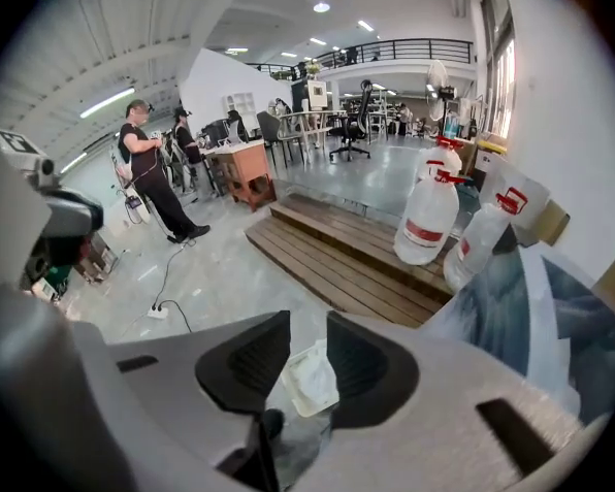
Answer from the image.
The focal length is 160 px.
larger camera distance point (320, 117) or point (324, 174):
point (320, 117)
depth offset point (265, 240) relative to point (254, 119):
-301 cm
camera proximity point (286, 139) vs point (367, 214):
point (367, 214)
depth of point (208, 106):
305 cm
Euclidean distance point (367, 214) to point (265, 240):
87 cm
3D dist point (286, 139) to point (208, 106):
378 cm
